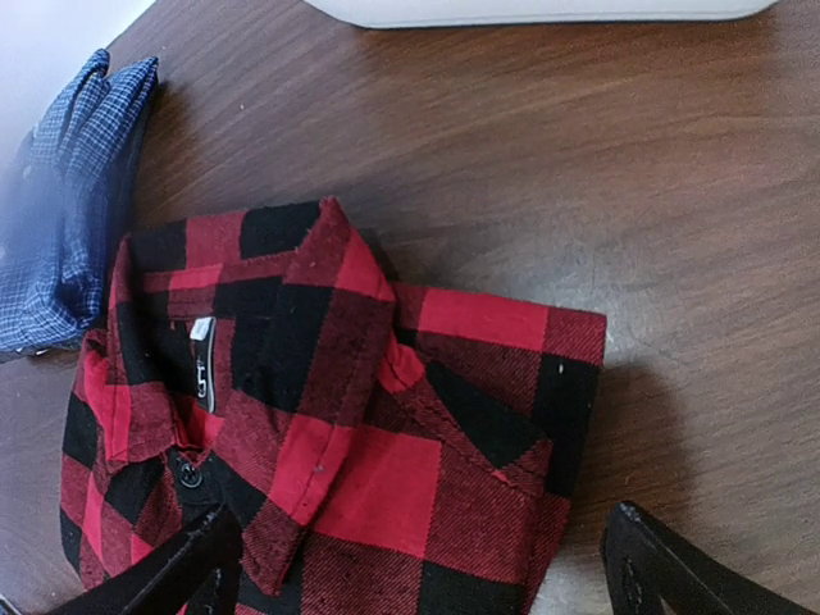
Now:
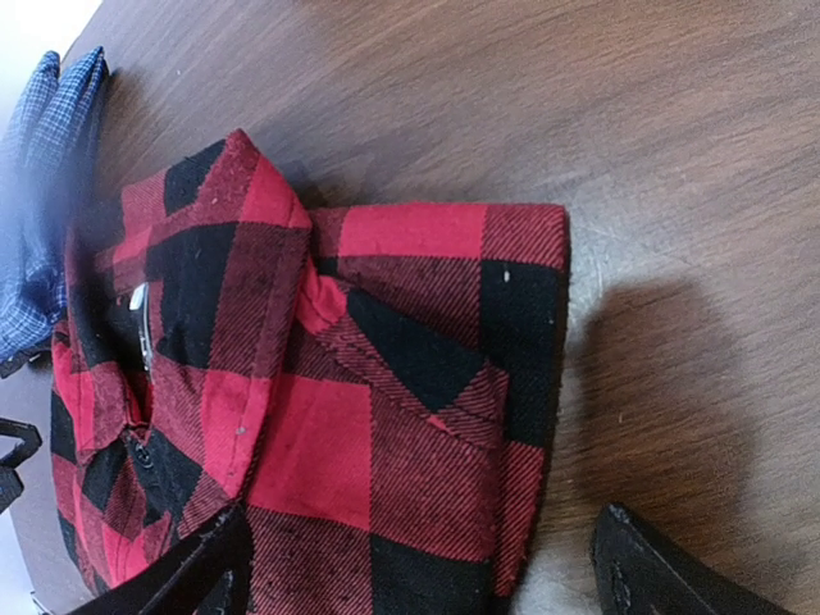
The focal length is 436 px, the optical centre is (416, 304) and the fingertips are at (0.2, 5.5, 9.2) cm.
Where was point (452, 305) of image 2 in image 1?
[515, 385]
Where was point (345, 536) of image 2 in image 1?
[399, 561]
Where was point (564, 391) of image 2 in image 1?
[584, 457]
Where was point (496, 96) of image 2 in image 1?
[559, 210]
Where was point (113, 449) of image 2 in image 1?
[149, 464]
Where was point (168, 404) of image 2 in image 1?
[244, 437]
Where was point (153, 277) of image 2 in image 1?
[222, 314]
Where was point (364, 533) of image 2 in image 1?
[418, 560]
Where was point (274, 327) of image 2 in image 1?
[360, 385]
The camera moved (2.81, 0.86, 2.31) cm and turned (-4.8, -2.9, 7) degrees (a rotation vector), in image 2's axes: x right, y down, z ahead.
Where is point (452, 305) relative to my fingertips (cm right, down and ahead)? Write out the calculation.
In image 1: (515, 385)
Lens distortion: small
Without the rotation = (515, 385) rotated by (4.8, 2.9, -7) degrees = (544, 335)
Shift in x = 544 - 452 = 92 px
Pixels from centre = 544 - 416 = 128 px
Depth = (focal length * move right - pixels from centre * move ahead) / shift = (436 * 2.81 - 128 * 2.31) / 92 = (1225.16 - 295.68) / 92 = 929.48 / 92 = 10.1 cm
Right of the camera = (x - centre x) * depth / focal length = (452 - 416) * 10.1 / 436 = 0.8 cm
Down from the camera = (y - centre y) * depth / focal length = (305 - 304) * 10.1 / 436 = 0.0 cm
From the fingertips = (right, down, depth) - fingertips = (0.8, 0.0, 10.1) - (0.2, 5.5, 9.2) = (0.6, -5.5, 0.9) cm
Between the fingers? no
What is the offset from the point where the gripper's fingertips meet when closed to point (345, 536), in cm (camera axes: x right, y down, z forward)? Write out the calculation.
In image 1: (399, 561)
Lens distortion: too large to triangulate
Depth ≈ 9.6 cm
Right of the camera ≈ -1.7 cm
Down from the camera ≈ 5.7 cm
From the fingertips = (right, down, depth) - fingertips = (-1.7, 5.7, 9.6) - (0.2, 5.5, 9.2) = (-1.9, 0.2, 0.4) cm
Between the fingers? yes
